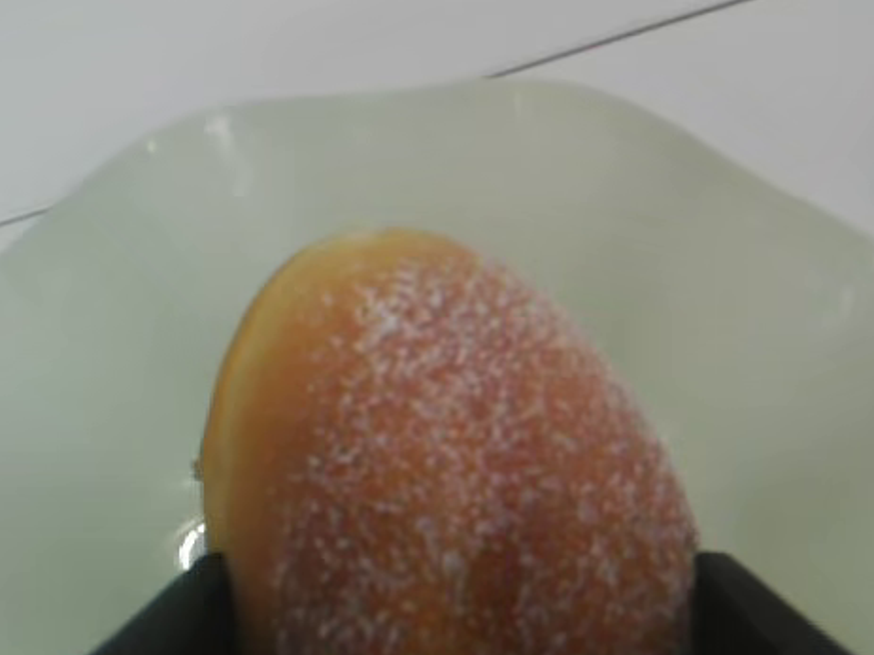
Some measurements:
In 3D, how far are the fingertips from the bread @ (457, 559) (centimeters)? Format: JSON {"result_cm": 2.6}
